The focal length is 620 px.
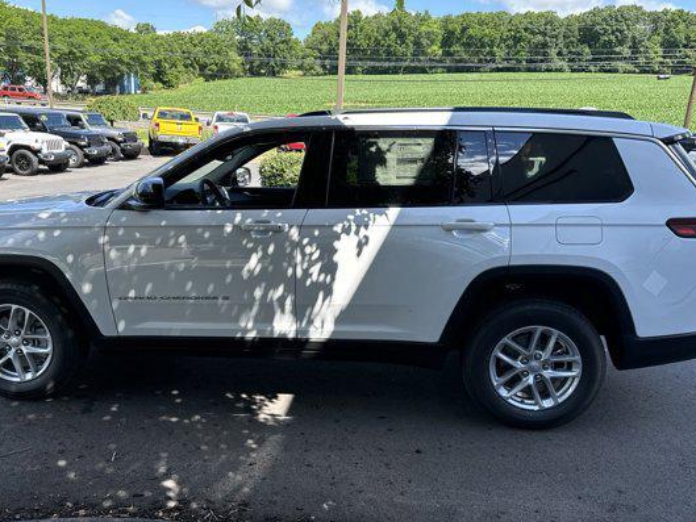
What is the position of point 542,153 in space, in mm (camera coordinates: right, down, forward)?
(1183, -656, 3812)

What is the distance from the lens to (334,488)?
10.6 feet

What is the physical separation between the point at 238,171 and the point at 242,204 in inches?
31.6

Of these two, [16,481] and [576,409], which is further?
[576,409]

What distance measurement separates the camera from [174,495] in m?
3.09

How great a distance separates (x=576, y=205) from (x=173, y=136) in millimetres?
25486

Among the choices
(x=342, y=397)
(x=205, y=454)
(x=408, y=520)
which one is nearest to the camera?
(x=408, y=520)

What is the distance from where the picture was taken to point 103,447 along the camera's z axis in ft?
11.7

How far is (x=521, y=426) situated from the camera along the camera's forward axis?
3926 mm

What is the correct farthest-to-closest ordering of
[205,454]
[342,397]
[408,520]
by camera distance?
1. [342,397]
2. [205,454]
3. [408,520]

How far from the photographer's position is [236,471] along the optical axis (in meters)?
3.35

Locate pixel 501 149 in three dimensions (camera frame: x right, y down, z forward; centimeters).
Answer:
(94, -68, 382)

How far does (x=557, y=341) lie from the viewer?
3.86 metres

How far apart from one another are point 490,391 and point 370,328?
85 cm

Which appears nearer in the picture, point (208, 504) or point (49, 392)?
point (208, 504)

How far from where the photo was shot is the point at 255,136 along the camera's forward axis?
4007mm

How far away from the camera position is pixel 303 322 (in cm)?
388

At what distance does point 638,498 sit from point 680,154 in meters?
2.05

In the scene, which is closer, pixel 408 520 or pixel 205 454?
pixel 408 520

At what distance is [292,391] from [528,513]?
6.27ft

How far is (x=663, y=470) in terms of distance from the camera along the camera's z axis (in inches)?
139

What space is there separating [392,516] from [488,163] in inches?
83.1

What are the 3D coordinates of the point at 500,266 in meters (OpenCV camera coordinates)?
(0.90, 0.03, 3.69)
